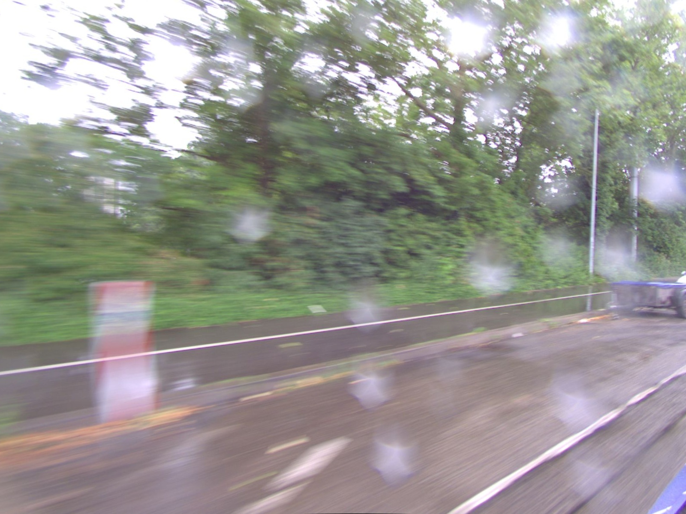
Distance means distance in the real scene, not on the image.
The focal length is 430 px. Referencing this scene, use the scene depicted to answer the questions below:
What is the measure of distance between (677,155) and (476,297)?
2395 cm

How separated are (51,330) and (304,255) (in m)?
4.87

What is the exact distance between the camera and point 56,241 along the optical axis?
677 cm

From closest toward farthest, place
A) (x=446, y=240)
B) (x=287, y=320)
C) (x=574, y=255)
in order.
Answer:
(x=287, y=320)
(x=446, y=240)
(x=574, y=255)

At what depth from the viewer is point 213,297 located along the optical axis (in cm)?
820

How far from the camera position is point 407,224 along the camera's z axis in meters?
14.1

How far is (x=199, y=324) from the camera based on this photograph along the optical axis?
7.40m

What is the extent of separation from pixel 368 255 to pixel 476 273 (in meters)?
4.42

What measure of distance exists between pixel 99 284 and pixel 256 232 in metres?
3.04

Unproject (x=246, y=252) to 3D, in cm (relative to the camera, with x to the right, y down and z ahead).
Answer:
(-215, -10, 961)

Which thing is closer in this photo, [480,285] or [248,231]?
[248,231]

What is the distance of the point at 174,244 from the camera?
930 centimetres

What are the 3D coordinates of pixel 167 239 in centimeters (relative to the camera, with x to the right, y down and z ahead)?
(-424, -42, 1051)

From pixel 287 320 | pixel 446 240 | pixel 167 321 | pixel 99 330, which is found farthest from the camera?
pixel 446 240

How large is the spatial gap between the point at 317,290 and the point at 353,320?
1211 mm

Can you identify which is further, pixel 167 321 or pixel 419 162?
pixel 419 162

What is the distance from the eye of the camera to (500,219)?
1400cm

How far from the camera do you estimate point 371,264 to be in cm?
1011

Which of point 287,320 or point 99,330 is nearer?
point 99,330

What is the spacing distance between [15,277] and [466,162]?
11054 millimetres

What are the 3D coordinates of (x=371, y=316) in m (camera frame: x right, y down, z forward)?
(0.60, 1.20, 8.84)

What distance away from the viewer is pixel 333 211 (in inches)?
416

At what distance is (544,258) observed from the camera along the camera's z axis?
636 inches
